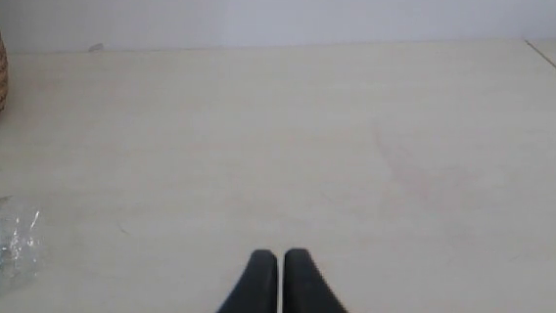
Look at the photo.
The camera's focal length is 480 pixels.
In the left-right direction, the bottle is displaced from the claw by 20.2 centimeters left.
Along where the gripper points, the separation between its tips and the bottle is 21.5 centimeters.
